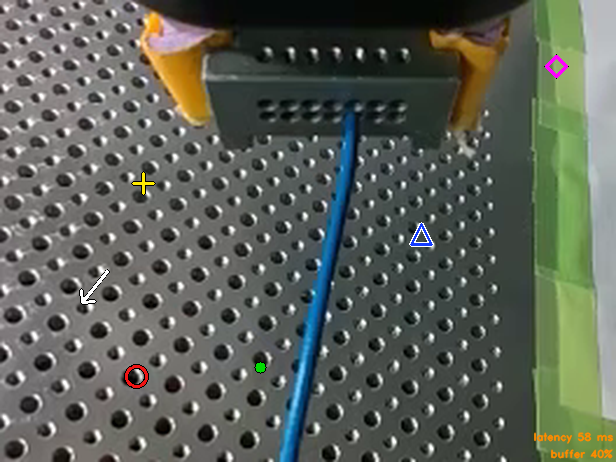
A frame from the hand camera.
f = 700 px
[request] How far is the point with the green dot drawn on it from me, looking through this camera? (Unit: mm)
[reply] 361 mm
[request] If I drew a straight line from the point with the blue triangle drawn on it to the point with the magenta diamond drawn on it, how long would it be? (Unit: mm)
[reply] 214 mm
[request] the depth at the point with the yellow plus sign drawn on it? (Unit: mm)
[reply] 399 mm
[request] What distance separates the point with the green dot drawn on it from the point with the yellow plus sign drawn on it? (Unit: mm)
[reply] 124 mm
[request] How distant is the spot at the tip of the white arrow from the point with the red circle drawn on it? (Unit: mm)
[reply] 46 mm
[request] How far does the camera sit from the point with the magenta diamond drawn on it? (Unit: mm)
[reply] 539 mm
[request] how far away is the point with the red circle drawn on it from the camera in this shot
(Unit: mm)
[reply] 349 mm
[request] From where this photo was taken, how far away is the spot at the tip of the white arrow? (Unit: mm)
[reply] 358 mm
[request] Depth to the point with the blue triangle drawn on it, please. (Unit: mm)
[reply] 426 mm
